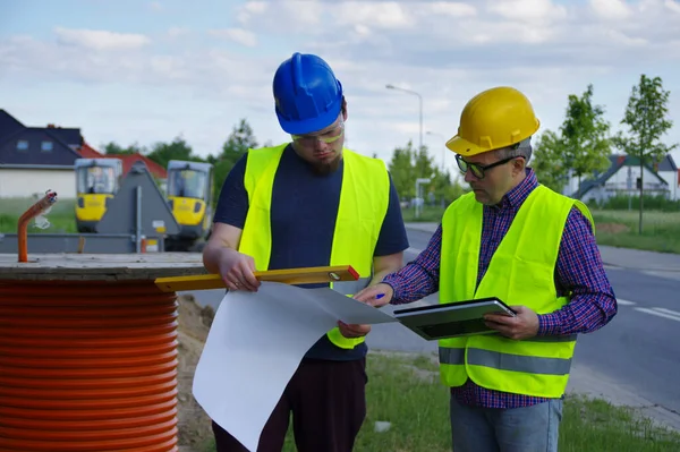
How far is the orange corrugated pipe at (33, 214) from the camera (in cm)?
483.2
